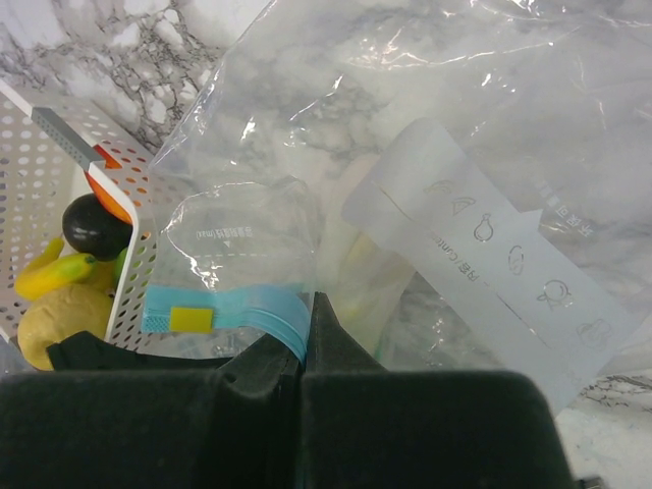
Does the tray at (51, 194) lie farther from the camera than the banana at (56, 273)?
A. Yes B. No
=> A. Yes
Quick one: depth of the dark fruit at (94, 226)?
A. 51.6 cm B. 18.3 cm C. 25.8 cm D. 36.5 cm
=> D. 36.5 cm
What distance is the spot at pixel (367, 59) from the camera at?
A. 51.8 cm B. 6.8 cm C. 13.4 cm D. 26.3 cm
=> D. 26.3 cm
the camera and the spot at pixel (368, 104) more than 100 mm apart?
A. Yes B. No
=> A. Yes
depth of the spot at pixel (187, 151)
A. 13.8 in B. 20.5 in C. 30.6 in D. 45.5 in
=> A. 13.8 in
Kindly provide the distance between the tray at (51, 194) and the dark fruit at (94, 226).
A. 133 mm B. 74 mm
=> A. 133 mm
